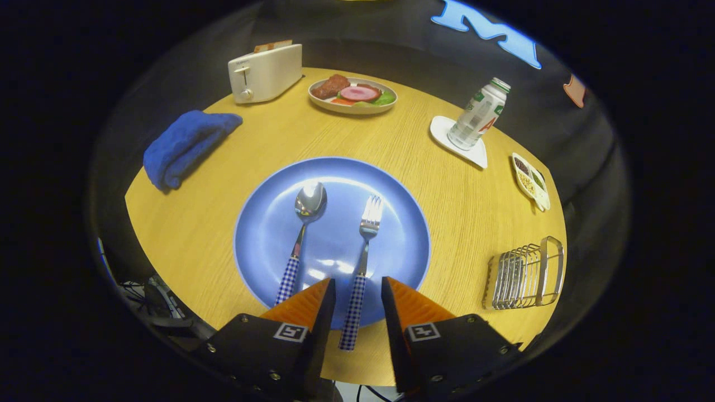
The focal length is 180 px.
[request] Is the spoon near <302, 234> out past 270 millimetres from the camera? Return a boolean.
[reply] false
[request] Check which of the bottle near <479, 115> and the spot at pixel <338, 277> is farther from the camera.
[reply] The bottle near <479, 115> is further.
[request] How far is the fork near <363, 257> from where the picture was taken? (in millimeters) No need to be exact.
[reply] That's 180 millimetres.
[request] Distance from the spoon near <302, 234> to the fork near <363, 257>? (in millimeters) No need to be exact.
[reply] It's about 69 millimetres.
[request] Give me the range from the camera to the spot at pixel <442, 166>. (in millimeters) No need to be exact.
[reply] 283 millimetres from the camera.
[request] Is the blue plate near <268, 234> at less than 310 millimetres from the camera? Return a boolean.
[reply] true
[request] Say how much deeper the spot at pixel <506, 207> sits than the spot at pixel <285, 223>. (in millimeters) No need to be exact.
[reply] Roughly 71 millimetres.
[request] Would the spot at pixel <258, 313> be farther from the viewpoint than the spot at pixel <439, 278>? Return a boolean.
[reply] false
